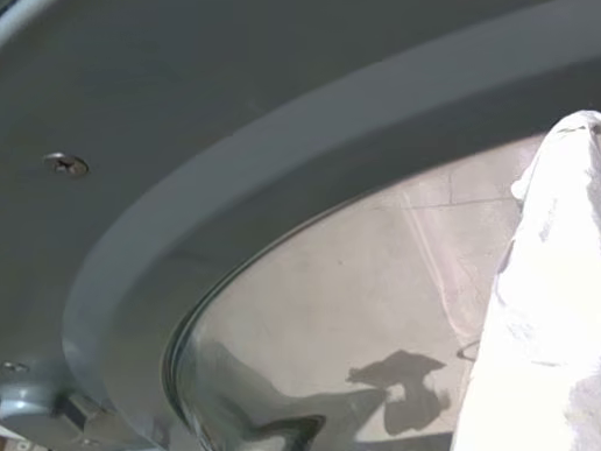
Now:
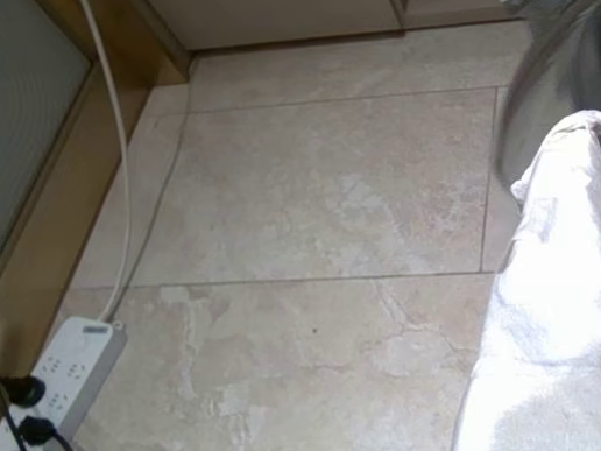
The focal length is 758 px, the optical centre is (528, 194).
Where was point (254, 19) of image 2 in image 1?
out of view
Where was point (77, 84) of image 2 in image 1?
hidden
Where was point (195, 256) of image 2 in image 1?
hidden
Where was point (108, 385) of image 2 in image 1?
hidden
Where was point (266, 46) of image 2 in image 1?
hidden
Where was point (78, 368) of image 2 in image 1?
hidden
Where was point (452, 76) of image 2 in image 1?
hidden
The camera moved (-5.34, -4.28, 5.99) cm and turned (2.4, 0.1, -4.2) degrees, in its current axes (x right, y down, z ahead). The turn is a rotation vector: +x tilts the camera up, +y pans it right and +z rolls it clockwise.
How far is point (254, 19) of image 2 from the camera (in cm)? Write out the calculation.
In image 1: out of view, so can't triangulate
Estimated depth ≈ 146.9 cm
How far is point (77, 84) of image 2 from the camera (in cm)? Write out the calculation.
In image 1: hidden, so can't triangulate
Estimated depth ≈ 138.0 cm
